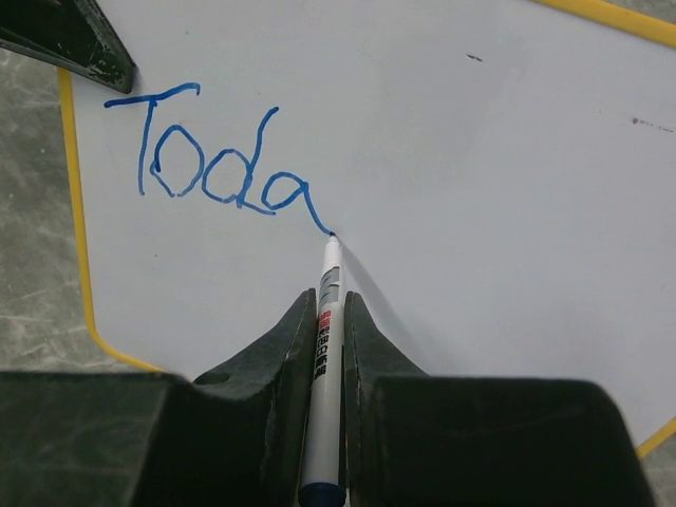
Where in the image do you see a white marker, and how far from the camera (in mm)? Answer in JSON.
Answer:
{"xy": [327, 349], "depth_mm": 120}

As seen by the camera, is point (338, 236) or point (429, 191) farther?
point (338, 236)

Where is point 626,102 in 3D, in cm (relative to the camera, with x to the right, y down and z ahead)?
(10.0, -5.3, 14.6)

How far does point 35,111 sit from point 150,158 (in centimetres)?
24.1

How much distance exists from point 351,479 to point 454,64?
0.465 ft

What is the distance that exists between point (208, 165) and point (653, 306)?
8.56 inches

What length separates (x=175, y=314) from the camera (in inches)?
10.05

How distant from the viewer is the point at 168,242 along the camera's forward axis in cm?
22.9

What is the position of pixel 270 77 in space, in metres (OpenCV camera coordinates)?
(-0.031, -0.072, 0.171)

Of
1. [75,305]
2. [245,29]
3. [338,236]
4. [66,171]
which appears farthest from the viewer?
[66,171]

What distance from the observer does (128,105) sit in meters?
0.191

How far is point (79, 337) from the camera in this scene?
0.317 m

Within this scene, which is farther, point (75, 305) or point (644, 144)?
point (75, 305)

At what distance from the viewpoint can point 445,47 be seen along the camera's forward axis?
0.494 feet

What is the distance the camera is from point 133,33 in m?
0.173

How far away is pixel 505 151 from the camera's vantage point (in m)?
0.165

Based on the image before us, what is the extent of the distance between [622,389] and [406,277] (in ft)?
0.434

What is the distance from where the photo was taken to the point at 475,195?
17.7cm
